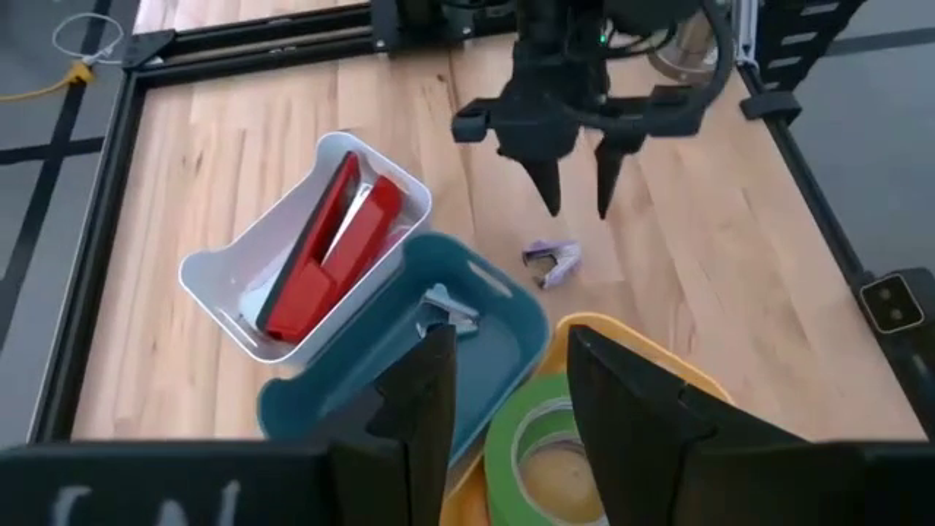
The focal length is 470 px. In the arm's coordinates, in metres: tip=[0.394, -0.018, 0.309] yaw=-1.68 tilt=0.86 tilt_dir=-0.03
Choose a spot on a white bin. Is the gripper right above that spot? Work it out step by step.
White bin: pixel (222, 272)
Spot straight below the gripper: (519, 467)
Offset right in the image: about -0.259 m
Offset up in the image: about 0.165 m
Image right, in the arm's axes = (cos(yaw), sin(yaw)) = (cos(-1.68), sin(-1.68)) = (-0.109, -0.994)
Image up, in the arm's axes = (-sin(yaw), cos(yaw)) = (0.994, -0.109)
Move = offset right * image right + offset up * image up = -0.259 * (-0.109, -0.994) + 0.165 * (0.994, -0.109) = (0.192, 0.239) m
Target = tip + move = (0.394, -0.018) + (0.192, 0.239) = (0.586, 0.221) m
Distance to move = sqrt(0.192^2 + 0.239^2) = 0.307 m
Lined up (within 0.02 m)? 0.307 >= 0.02, so no
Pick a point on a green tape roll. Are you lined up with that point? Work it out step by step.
Green tape roll: pixel (533, 430)
Spot straight below the gripper: (519, 467)
Offset right in the image: about 0.011 m
Offset up in the image: about 0.025 m
Image right, in the arm's axes = (cos(yaw), sin(yaw)) = (cos(-1.68), sin(-1.68)) = (-0.109, -0.994)
Image up, in the arm's axes = (-sin(yaw), cos(yaw)) = (0.994, -0.109)
Move = offset right * image right + offset up * image up = 0.011 * (-0.109, -0.994) + 0.025 * (0.994, -0.109) = (0.024, -0.014) m
Target = tip + move = (0.394, -0.018) + (0.024, -0.014) = (0.418, -0.032) m
Distance to move = sqrt(0.024^2 + (-0.014)^2) = 0.028 m
Lined up (within 0.02 m)? 0.028 >= 0.02, so no
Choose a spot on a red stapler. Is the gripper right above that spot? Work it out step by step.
Red stapler: pixel (352, 218)
Spot straight below the gripper: (519, 467)
Offset right in the image: about -0.138 m
Offset up in the image: about 0.204 m
Image right, in the arm's axes = (cos(yaw), sin(yaw)) = (cos(-1.68), sin(-1.68)) = (-0.109, -0.994)
Image up, in the arm's axes = (-sin(yaw), cos(yaw)) = (0.994, -0.109)
Move = offset right * image right + offset up * image up = -0.138 * (-0.109, -0.994) + 0.204 * (0.994, -0.109) = (0.218, 0.115) m
Target = tip + move = (0.394, -0.018) + (0.218, 0.115) = (0.612, 0.097) m
Distance to move = sqrt(0.218^2 + 0.115^2) = 0.246 m
Lined up (within 0.02 m)? 0.246 >= 0.02, so no
